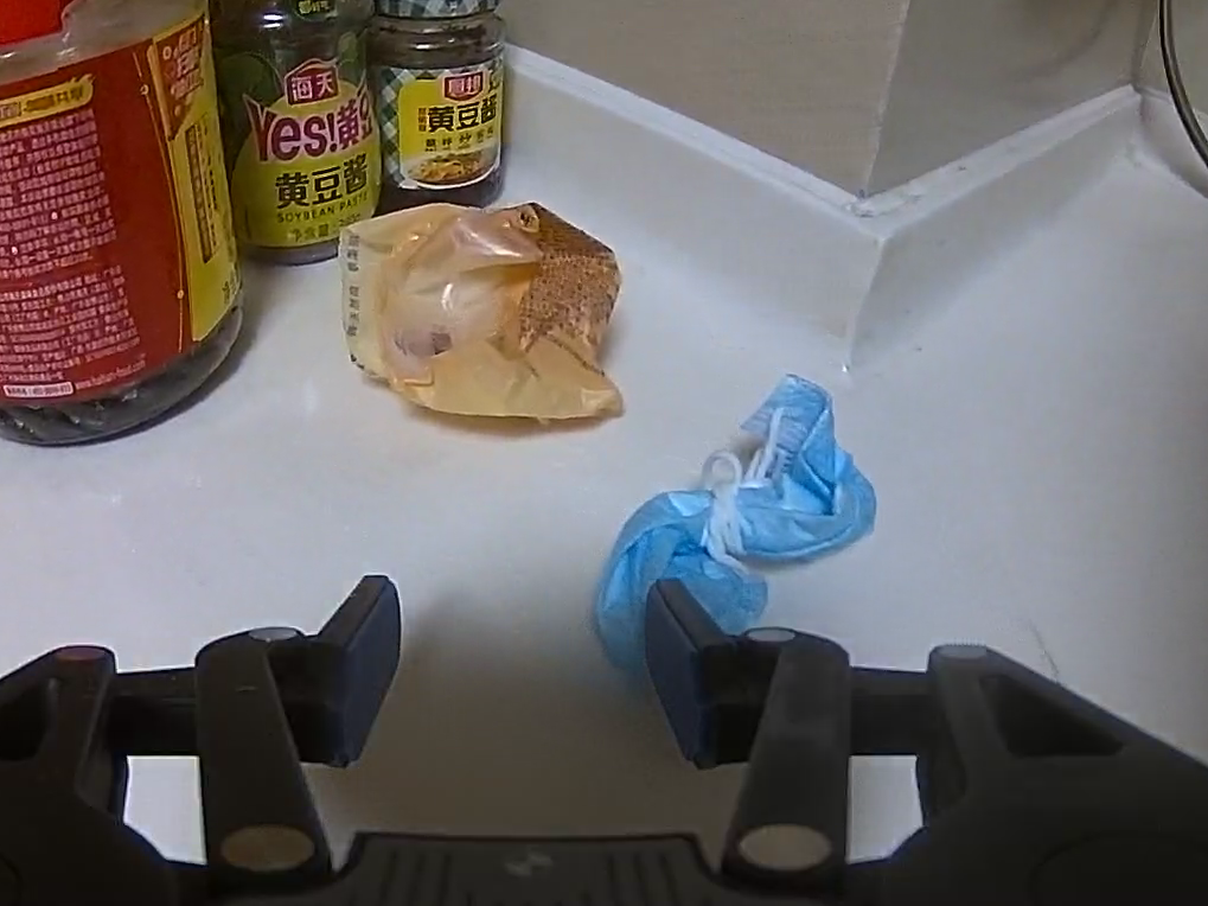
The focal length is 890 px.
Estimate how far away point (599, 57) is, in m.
0.361
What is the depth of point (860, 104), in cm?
27.5
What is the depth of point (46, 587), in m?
0.213
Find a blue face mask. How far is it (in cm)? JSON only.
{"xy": [784, 493], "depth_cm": 21.4}
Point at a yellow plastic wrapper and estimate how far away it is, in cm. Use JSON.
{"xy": [480, 312], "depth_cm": 25.7}
